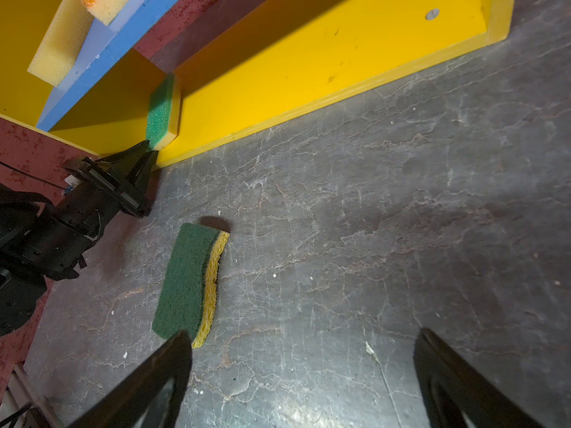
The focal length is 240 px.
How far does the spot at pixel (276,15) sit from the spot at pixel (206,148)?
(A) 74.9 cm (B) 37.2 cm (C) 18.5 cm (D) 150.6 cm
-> C
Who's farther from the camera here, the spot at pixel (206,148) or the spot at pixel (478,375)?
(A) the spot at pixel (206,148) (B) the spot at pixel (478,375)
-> A
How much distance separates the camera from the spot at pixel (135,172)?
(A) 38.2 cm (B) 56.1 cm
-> A
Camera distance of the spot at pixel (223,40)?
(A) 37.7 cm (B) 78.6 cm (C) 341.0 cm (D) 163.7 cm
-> A
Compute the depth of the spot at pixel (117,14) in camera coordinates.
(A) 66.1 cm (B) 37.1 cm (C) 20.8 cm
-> C
